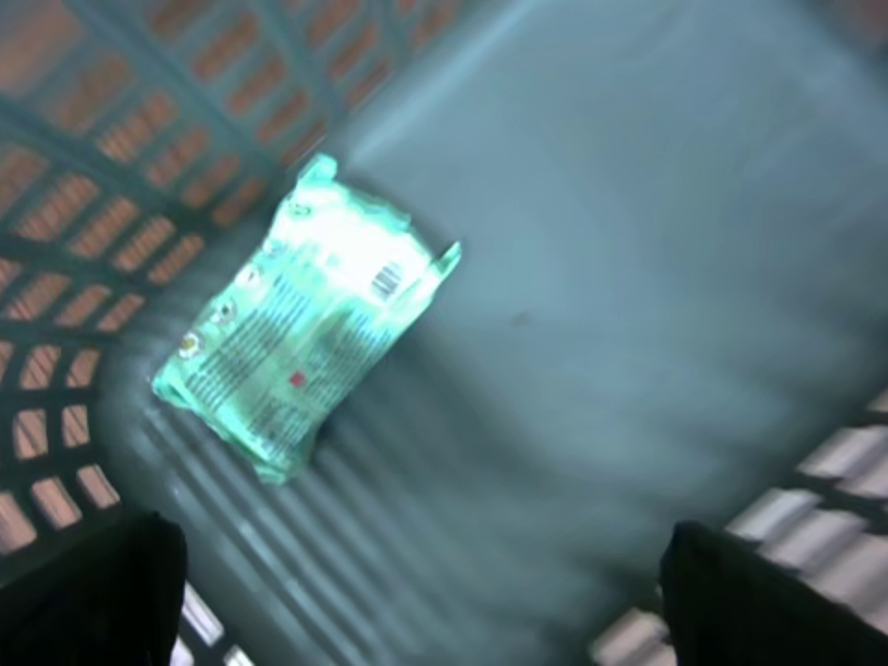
- side shift to align with the teal packet located at <332, 289> (centimeters; count right as positive): -3.5
- the teal packet located at <332, 289> along-axis distance ahead of gripper (centimeters): 16.1
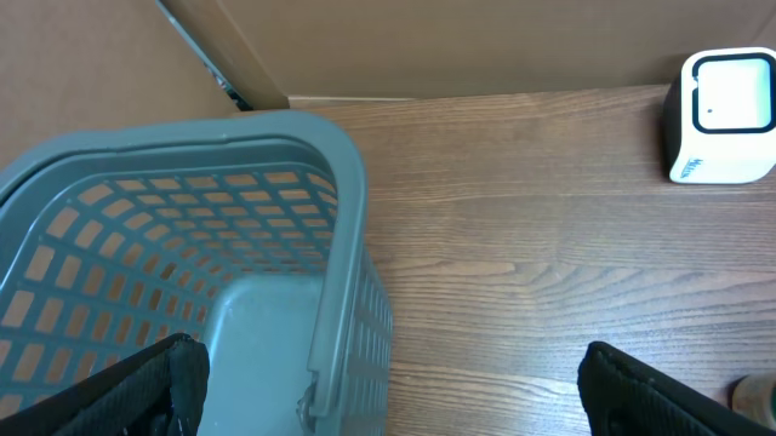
- side shift to align with the grey basket located at <182, 225> (centimeters; use signs: + is right): -20.0
- the grey basket located at <182, 225> along-axis distance ahead of gripper (centimeters): 26.7
